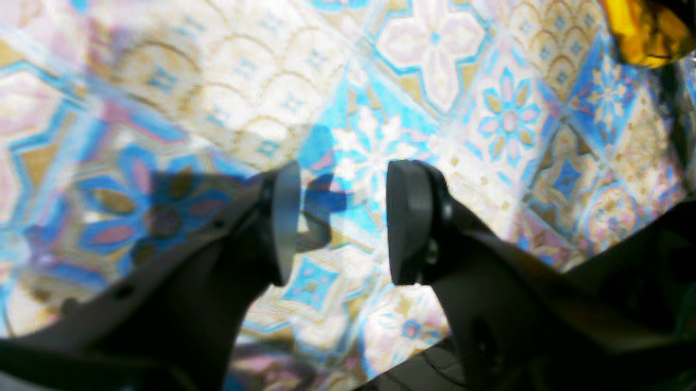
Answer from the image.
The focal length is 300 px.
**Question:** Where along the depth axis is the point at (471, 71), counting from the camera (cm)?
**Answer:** 20.4 centimetres

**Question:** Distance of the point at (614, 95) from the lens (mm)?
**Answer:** 270 millimetres

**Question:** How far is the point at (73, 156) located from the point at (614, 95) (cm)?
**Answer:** 40.0 centimetres

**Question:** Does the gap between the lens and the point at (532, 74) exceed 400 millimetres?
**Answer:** no

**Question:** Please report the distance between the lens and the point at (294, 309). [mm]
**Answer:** 182 millimetres

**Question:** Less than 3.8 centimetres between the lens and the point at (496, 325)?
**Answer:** no

